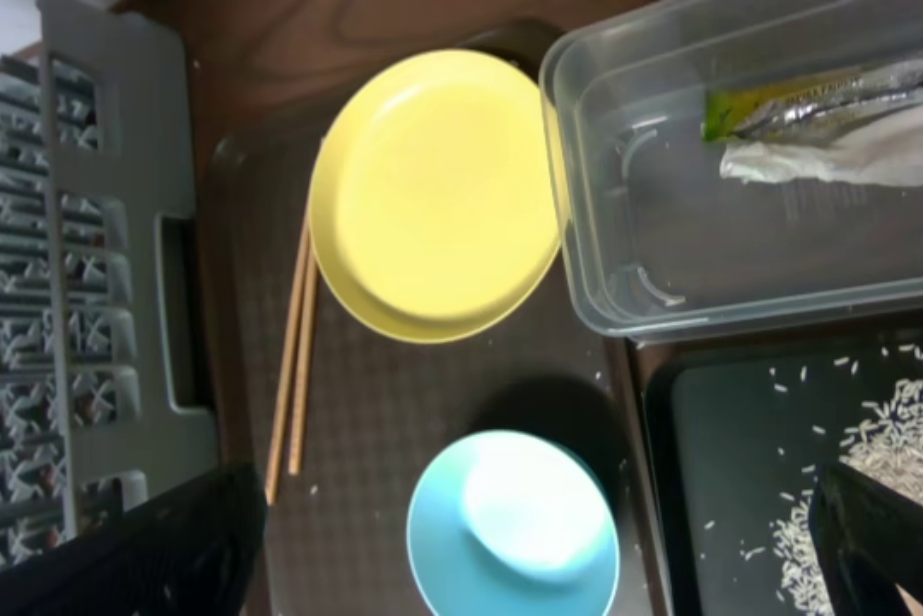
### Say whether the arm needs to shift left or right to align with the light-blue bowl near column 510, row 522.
Confirmed: left.

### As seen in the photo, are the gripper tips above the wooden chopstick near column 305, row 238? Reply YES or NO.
NO.

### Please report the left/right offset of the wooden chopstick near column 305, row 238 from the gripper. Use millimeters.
My estimate is 163 millimeters to the left.

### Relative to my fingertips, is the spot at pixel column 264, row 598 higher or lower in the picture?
The spot at pixel column 264, row 598 is lower in the picture.

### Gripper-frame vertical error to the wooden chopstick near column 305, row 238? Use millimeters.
It's 50 millimeters down.

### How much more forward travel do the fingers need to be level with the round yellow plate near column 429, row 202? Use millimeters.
293 millimeters along the approach axis.

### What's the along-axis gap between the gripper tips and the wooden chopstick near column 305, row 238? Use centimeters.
About 30.7 centimeters, forward only.

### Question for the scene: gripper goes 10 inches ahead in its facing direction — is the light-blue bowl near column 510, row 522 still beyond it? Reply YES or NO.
NO

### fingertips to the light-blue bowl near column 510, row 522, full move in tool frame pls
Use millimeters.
Move the gripper 13 millimeters to the left, 190 millimeters down and 181 millimeters forward.

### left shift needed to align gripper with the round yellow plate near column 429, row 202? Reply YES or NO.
YES

